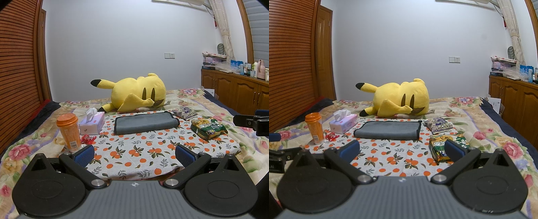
Query: Now determine: the spot at (474, 118) or the spot at (322, 43), which is farther from the camera? Format: JSON
Result: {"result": "spot at (322, 43)"}
Query: How far back from the lens is the spot at (443, 55) in meters? Format: JSON
Result: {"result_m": 1.70}
Query: What's the distance from my viewpoint to the spot at (432, 115) in meters? Format: JSON
Result: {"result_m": 0.84}
Query: From the viewpoint of this shot, is the spot at (458, 72) under 4 m away? Format: JSON
Result: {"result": true}
Query: What distance is the spot at (324, 23) from the camera at in meters? Format: JSON
Result: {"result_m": 1.51}
Query: How far back from the lens is the spot at (435, 42) in meters? Format: JSON
Result: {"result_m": 1.66}
